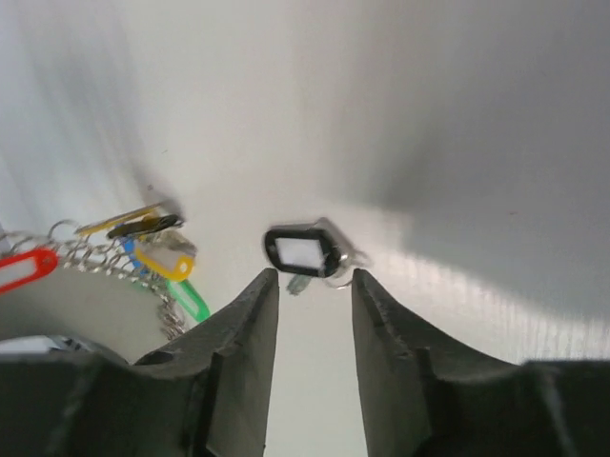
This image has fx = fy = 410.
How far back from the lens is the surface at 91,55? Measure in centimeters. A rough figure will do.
26 centimeters
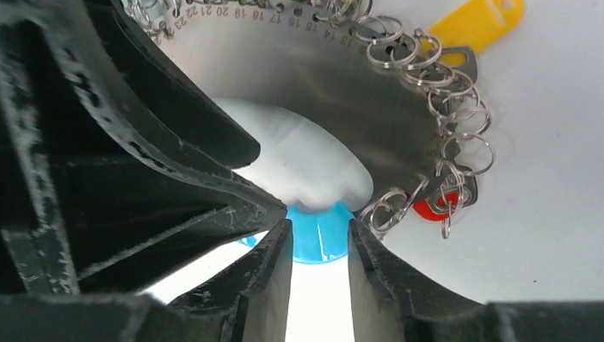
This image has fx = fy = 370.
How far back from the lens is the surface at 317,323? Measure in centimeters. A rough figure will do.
19 centimeters
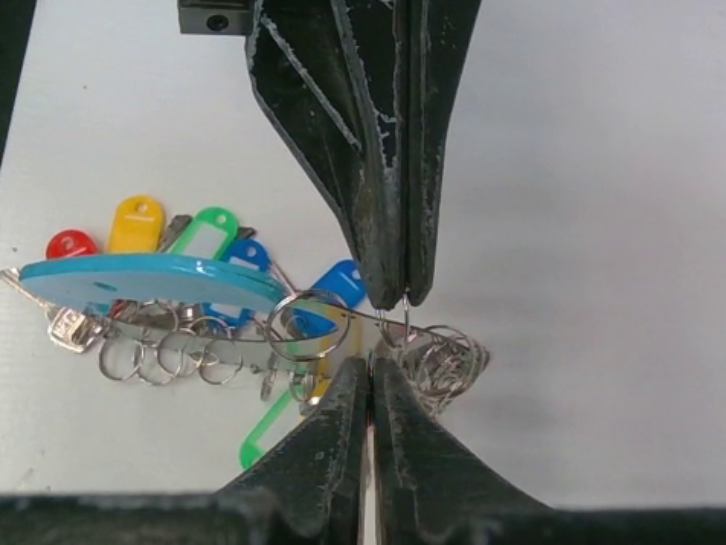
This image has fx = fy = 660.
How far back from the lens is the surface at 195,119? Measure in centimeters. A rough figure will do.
35 centimeters
